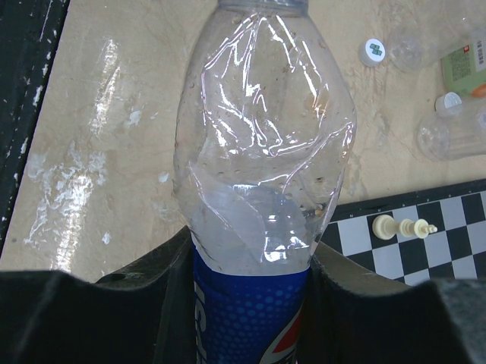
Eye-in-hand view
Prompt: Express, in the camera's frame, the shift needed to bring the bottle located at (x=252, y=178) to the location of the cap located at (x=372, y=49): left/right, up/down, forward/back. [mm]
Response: 145 mm to the right; 159 mm up; 275 mm forward

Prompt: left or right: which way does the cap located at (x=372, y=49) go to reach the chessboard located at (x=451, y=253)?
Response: right

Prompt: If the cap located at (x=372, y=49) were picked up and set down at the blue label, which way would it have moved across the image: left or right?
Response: left

